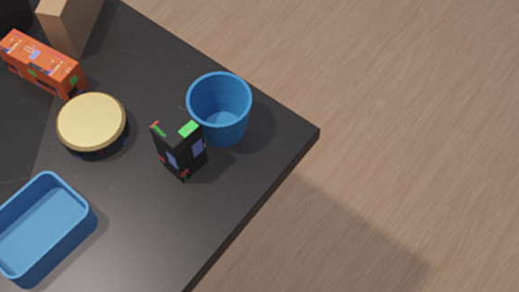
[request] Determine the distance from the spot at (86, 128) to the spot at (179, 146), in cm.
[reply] 14 centimetres
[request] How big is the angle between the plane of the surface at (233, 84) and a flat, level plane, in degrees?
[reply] 81 degrees
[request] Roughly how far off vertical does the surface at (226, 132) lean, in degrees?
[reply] 9 degrees
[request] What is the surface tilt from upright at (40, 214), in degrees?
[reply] 90 degrees
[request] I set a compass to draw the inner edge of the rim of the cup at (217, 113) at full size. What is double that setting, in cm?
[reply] 7 centimetres
